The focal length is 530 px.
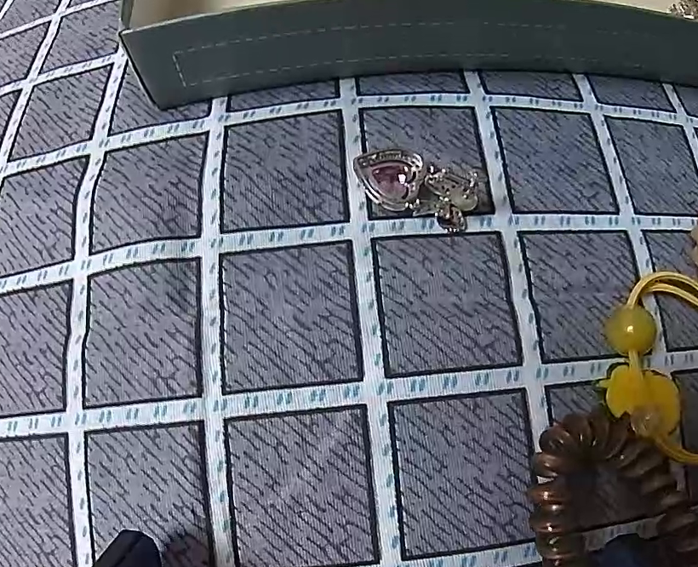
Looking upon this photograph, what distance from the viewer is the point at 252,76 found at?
0.149 meters

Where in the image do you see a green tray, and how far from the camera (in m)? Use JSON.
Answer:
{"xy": [458, 45], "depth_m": 0.147}

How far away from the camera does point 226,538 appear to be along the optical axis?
4.30 inches

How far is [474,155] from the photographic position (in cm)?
14.6

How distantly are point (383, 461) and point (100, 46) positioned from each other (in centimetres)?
17.7

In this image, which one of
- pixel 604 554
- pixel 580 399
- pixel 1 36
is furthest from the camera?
pixel 1 36

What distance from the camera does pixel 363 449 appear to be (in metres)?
0.117

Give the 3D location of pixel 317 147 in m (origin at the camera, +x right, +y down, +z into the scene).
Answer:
(-0.009, -0.039, 0.146)

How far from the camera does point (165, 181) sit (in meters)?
0.143

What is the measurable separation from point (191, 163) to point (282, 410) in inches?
3.00

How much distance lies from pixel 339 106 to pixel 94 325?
93mm

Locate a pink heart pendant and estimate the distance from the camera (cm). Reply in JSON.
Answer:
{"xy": [415, 186], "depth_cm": 13.8}

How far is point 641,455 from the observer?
0.108 meters

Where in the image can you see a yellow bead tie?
[643, 393]

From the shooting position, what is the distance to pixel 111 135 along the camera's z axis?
0.151 m

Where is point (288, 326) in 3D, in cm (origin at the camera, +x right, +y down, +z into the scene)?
(-1.5, 1.0, 12.7)

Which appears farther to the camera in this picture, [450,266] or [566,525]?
[450,266]

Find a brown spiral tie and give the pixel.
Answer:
(586, 500)

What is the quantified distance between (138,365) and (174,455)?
0.082 feet

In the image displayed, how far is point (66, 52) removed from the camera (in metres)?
0.170

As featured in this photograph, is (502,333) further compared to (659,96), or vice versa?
(659,96)
